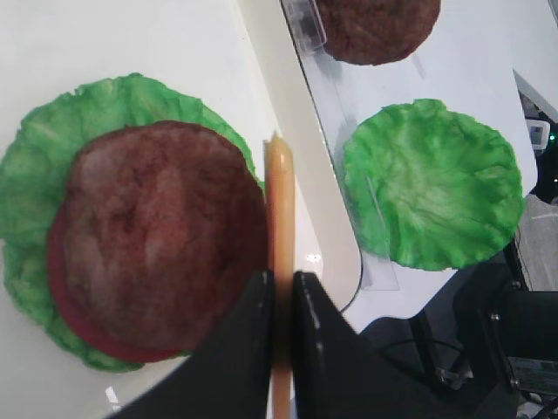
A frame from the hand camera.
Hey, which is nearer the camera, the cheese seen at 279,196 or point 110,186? the cheese seen at 279,196
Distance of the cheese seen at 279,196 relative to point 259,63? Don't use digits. seventeen centimetres
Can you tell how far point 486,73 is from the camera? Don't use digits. fifty-two centimetres
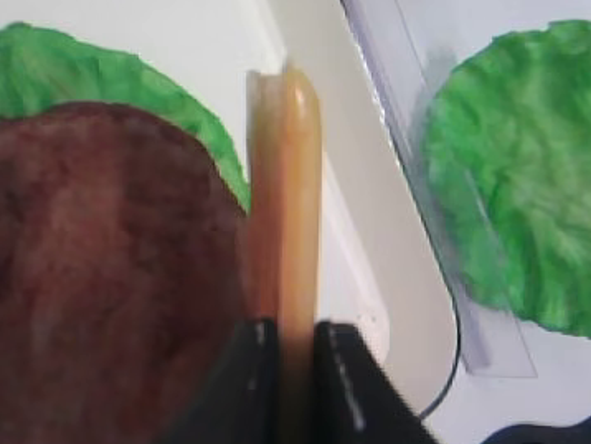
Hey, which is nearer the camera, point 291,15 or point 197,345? point 197,345
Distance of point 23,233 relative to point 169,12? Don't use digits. ten centimetres
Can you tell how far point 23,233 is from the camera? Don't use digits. eighteen centimetres
